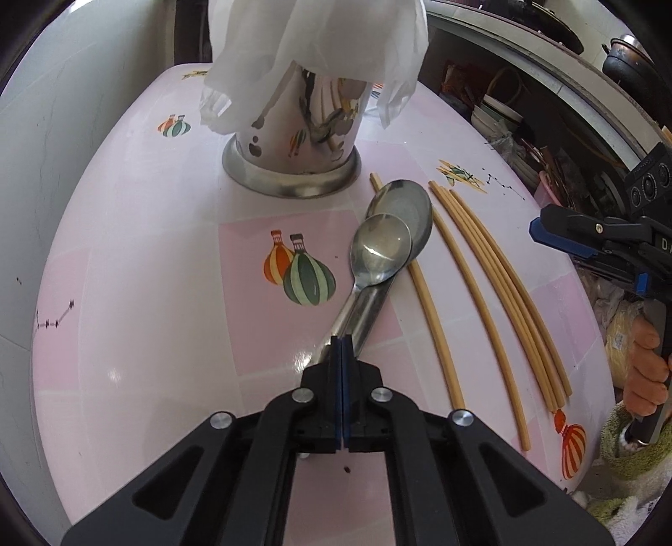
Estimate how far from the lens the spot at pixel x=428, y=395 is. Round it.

approx. 13 centimetres

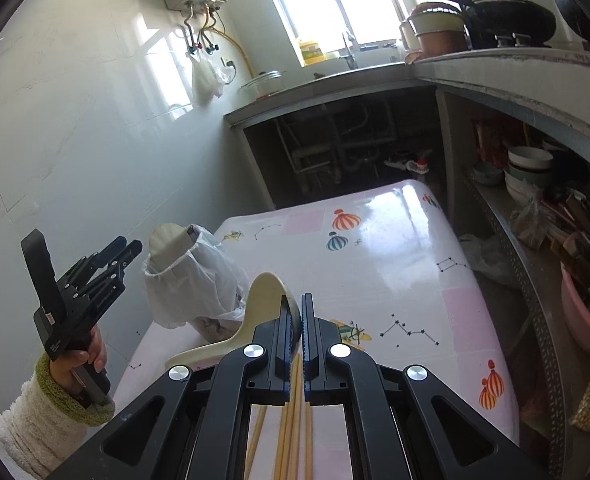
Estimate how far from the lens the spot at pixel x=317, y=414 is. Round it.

approx. 22 centimetres

